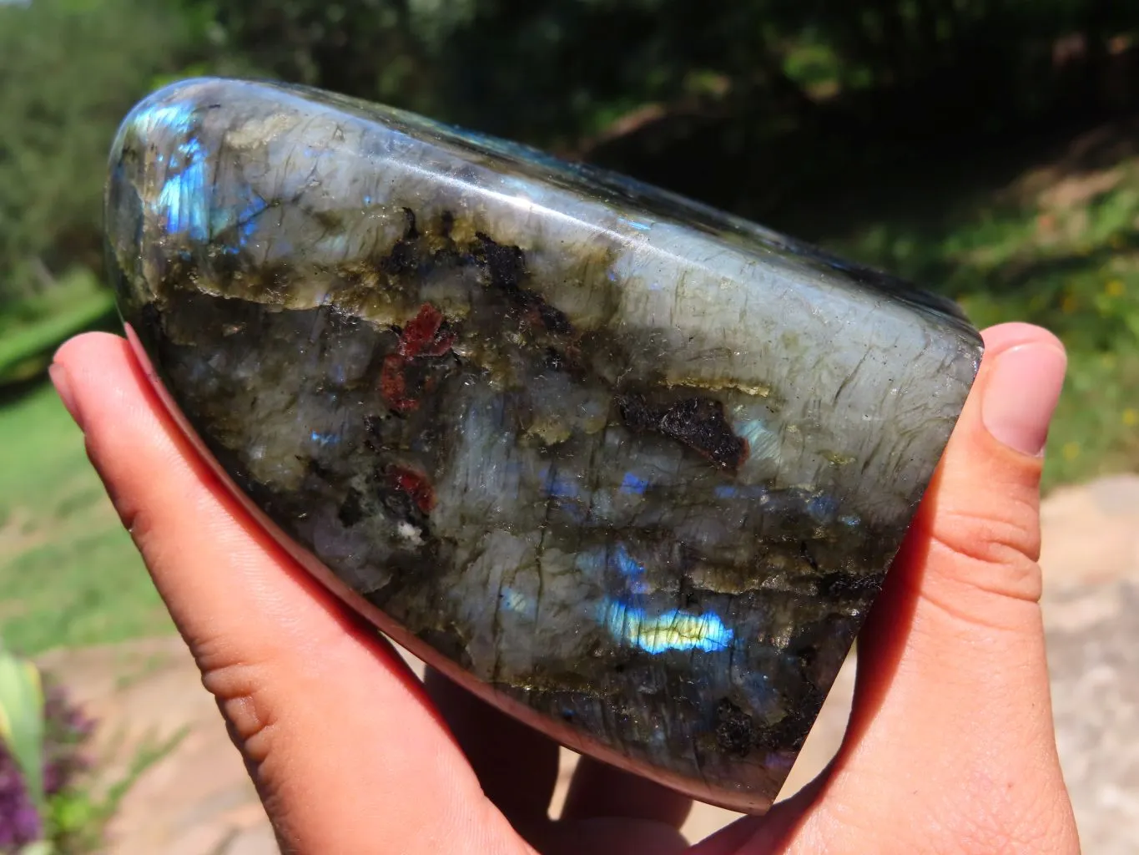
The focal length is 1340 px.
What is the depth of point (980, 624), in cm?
17.6
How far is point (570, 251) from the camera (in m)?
0.163
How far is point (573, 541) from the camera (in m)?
0.167
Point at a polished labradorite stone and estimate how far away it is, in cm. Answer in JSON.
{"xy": [537, 415], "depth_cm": 16.6}
